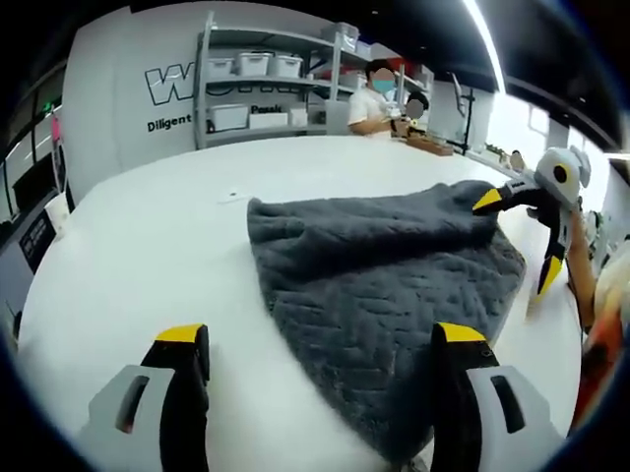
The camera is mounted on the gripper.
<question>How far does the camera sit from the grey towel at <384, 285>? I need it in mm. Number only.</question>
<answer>162</answer>
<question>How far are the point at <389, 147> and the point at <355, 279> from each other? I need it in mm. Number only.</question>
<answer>952</answer>
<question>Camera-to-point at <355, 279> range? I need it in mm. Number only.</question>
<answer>165</answer>
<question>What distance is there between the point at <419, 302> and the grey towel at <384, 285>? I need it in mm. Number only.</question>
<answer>33</answer>
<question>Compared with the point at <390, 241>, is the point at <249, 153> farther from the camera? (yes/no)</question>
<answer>Yes.</answer>
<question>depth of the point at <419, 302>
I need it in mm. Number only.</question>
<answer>149</answer>
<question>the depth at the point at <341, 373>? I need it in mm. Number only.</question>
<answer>105</answer>
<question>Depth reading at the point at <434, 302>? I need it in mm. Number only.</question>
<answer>148</answer>
